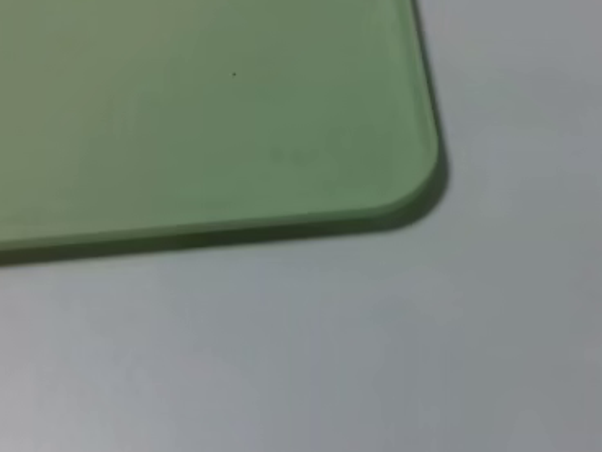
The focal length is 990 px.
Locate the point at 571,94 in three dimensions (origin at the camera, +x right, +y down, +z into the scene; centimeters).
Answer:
(11.9, -5.8, 43.2)

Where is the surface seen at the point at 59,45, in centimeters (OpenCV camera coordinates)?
(-10.9, -8.2, 45.9)

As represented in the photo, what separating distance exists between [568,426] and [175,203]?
0.583ft

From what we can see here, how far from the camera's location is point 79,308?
393 millimetres

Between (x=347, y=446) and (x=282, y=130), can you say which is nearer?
(x=347, y=446)

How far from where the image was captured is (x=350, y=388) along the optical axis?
36.9cm

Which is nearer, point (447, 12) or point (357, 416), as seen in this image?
point (357, 416)

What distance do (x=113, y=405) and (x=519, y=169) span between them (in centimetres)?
18.8

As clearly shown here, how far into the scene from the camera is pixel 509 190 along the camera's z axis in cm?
40.9

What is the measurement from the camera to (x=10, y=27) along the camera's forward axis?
1.532ft

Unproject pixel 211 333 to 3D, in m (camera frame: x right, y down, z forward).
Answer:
(-0.034, 0.041, 0.384)

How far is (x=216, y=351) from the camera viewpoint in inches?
14.97

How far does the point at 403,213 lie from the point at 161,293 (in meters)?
0.10

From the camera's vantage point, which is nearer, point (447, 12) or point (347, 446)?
point (347, 446)

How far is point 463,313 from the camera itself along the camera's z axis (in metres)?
0.38

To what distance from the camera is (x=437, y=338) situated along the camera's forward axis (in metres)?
0.38

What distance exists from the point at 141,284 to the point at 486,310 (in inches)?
5.33

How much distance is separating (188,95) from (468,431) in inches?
7.47

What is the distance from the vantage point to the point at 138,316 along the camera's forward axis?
0.39m

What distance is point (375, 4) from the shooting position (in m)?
0.46

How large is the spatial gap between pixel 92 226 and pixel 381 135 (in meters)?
0.13
